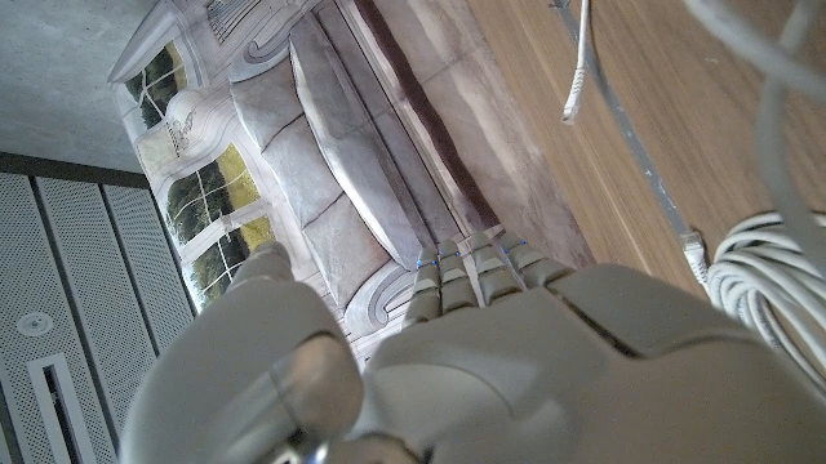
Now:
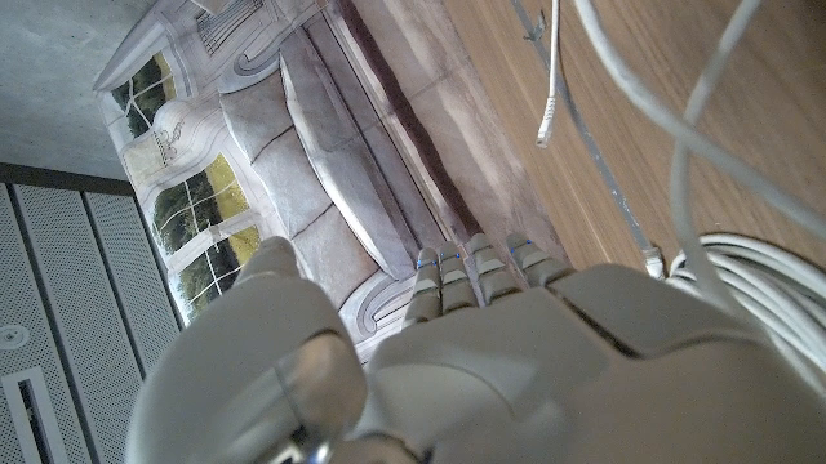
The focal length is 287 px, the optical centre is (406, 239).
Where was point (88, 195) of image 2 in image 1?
[106, 187]
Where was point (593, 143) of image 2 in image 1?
[625, 119]
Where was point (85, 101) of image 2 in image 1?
[101, 93]
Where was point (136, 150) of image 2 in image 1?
[149, 141]
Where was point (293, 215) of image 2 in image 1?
[304, 205]
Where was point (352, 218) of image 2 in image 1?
[364, 207]
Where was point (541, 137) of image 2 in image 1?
[567, 113]
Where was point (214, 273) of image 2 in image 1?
[226, 263]
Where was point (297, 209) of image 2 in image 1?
[308, 198]
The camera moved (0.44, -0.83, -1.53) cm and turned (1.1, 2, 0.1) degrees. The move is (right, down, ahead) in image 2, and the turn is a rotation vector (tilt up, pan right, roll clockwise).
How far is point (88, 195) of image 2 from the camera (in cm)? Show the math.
Same point in image 1: (106, 187)
Lens distortion: small
Corrected for the turn = (106, 187) rotated by (-1.1, -2, -0.1) degrees = (85, 191)
Shift in y = 191 − 195 = -4 px, too small to triangulate
Estimated depth ≈ 122.2 cm
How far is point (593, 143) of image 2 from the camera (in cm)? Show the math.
Same point in image 1: (625, 119)
Lens distortion: small, but non-square pixels can throw off triangulation
Estimated depth ≈ 28.6 cm
